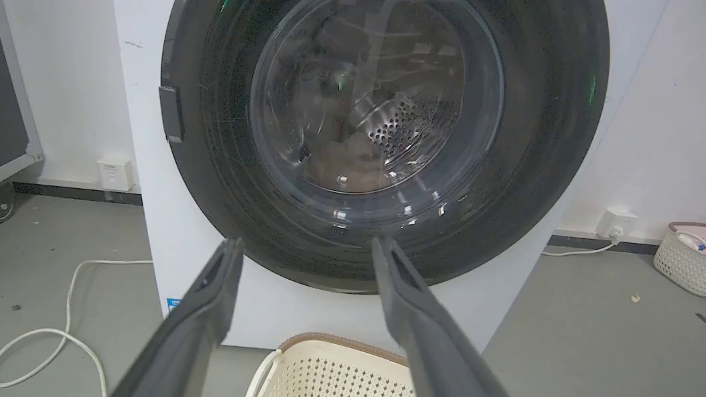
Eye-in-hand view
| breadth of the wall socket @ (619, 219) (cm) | 10.8 |
